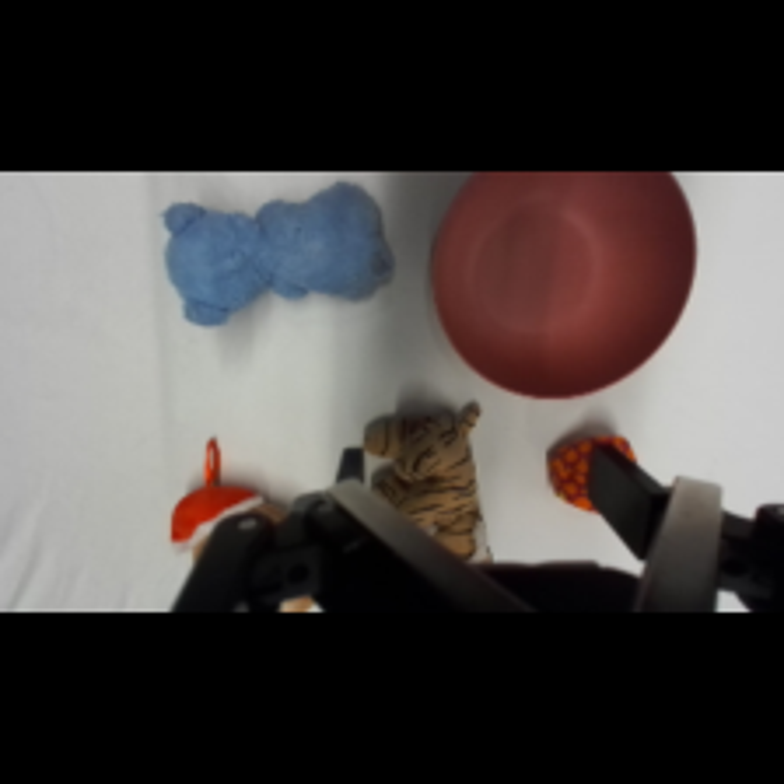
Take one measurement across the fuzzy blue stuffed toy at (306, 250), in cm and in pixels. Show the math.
True size ≈ 14.3 cm
Edge pixels: (168, 268), (384, 240)
Size in pixels = sqrt((384 - 168)^2 + (268 - 240)^2) = 218 px
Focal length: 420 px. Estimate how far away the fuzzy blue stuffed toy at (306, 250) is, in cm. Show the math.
Distance = focal length * true size / size in pixels = 420 * 14.3 / 218 = 27.6 cm
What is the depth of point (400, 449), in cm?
30.0
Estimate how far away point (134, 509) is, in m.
0.39
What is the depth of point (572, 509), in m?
0.38
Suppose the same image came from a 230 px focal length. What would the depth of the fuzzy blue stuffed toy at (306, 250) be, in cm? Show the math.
Distance = focal length * true size / size in pixels = 230 * 14.3 / 218 = 15.1 cm
